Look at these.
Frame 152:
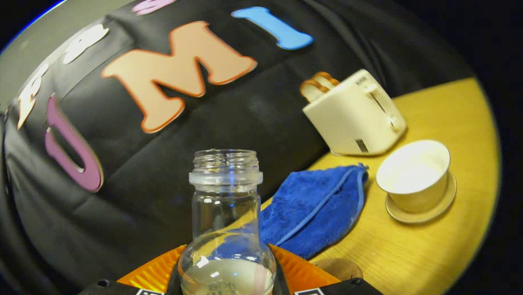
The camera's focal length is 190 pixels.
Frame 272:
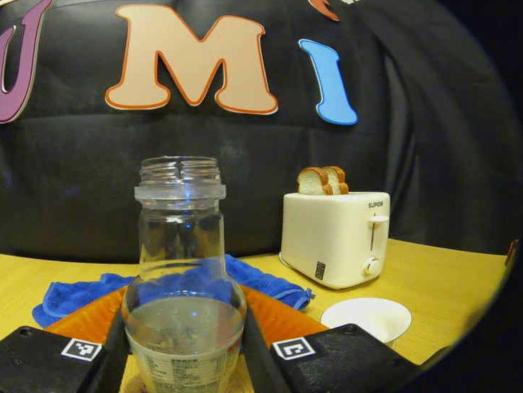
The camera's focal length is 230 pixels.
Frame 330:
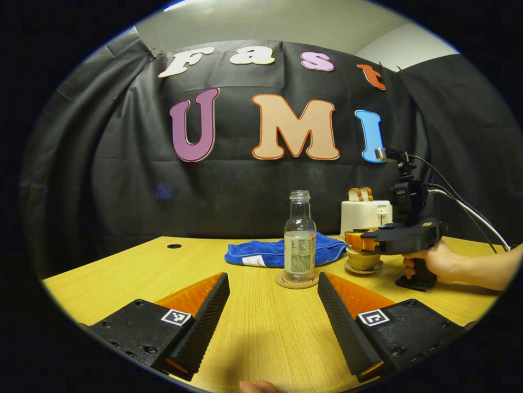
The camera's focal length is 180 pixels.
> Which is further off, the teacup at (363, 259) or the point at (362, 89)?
point at (362, 89)
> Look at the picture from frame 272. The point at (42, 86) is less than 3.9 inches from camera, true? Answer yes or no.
no
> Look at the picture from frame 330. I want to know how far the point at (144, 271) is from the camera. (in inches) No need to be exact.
12
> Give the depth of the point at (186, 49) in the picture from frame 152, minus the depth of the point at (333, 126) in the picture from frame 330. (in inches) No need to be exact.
-8
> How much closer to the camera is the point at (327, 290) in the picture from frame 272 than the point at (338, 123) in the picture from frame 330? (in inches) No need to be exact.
12
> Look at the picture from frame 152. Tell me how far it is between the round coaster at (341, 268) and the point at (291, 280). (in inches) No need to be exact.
4
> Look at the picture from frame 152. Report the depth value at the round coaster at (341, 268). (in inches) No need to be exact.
5
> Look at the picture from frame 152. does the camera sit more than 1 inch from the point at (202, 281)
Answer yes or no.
yes
